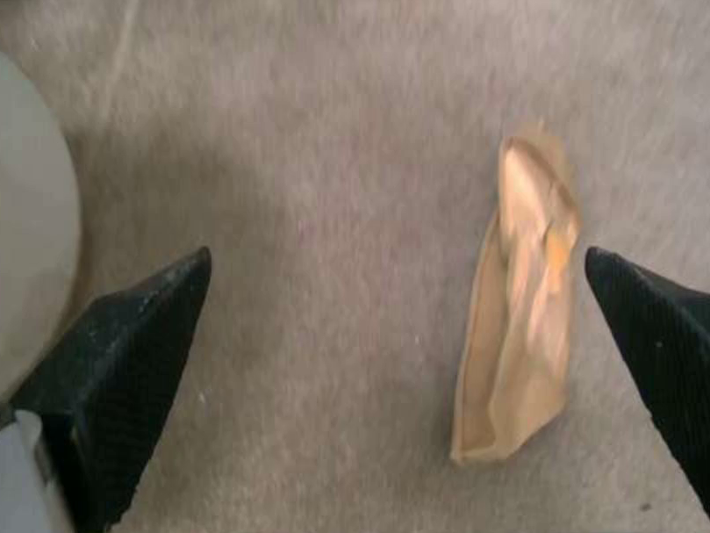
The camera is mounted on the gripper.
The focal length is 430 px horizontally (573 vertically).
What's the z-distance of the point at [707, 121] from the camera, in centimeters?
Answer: about 35.5 cm
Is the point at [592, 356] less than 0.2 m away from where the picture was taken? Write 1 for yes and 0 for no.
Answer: 0
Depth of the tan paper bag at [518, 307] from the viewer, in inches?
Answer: about 10.4 in
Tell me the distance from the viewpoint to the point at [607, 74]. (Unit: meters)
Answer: about 0.381 m
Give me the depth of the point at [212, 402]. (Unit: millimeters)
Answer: about 282 mm
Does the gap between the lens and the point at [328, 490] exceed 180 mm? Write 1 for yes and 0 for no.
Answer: 1
